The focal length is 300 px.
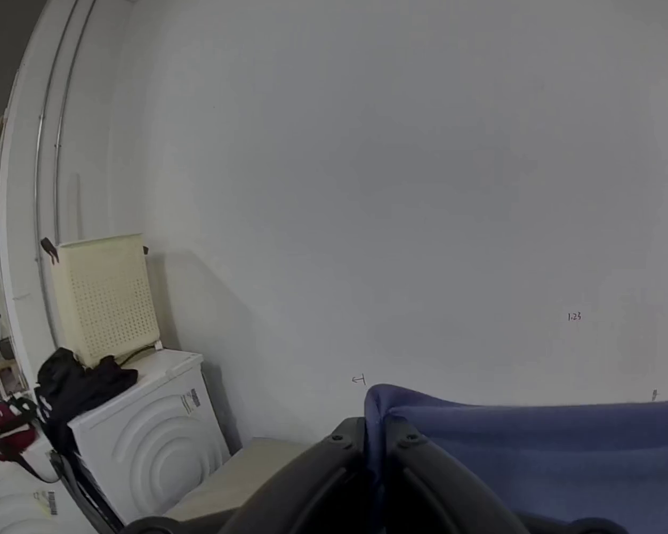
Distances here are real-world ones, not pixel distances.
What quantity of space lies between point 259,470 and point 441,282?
0.838m

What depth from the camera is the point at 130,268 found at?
106.6 cm

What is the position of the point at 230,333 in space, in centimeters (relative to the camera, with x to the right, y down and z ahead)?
(-42.2, 26.2, 116.7)

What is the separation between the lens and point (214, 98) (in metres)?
1.071

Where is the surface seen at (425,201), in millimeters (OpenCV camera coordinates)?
(243, -180, 784)

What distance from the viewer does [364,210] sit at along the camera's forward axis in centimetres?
86.3

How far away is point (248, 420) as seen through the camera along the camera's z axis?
1211 mm

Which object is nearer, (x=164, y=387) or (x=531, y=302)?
(x=531, y=302)

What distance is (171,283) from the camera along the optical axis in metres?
1.307

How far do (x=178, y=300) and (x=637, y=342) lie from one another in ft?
5.756

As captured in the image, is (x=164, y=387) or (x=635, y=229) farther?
(x=164, y=387)

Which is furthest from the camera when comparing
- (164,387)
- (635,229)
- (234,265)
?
(234,265)

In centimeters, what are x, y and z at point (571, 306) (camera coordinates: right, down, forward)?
(62.9, 9.8, 63.5)

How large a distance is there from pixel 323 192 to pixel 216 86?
0.712 metres

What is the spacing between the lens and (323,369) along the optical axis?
3.256 feet

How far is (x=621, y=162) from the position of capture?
0.526 meters

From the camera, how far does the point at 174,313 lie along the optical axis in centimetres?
132.9

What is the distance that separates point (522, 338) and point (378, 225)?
519 mm

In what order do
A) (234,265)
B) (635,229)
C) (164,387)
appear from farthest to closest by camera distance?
(234,265), (164,387), (635,229)

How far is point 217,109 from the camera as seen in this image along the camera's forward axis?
1.067 m

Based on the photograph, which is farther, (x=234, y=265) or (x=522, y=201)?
(x=234, y=265)

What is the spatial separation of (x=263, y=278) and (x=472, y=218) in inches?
27.80

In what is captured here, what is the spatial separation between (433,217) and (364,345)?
43.7 cm
